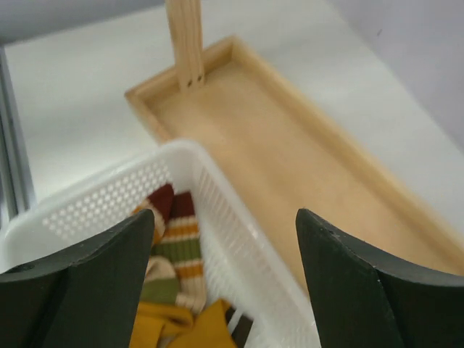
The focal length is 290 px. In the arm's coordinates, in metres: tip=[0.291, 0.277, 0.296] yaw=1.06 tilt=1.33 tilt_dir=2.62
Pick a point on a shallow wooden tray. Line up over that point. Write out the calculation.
Shallow wooden tray: at (287, 159)
Where the gripper would land: (213, 277)
Gap right in the image ≈ 0.120 m
Gap up in the image ≈ 0.190 m
Image right, in the arm's axes = (cos(yaw), sin(yaw)) = (cos(1.06), sin(1.06)) = (0.489, 0.872)
Image up, in the arm's axes = (-sin(yaw), cos(yaw)) = (-0.872, 0.489)
Move = gap right × image right + gap up × image up = 0.120 × (0.489, 0.872) + 0.190 × (-0.872, 0.489) = (-0.107, 0.198) m
New position = tip + move = (0.291, 0.277) + (-0.107, 0.198) = (0.184, 0.475) m
Distance to move = √((-0.107)² + 0.198²) = 0.225 m
Lined up before the move (within 0.02 m)? 0.225 ≥ 0.02, so no
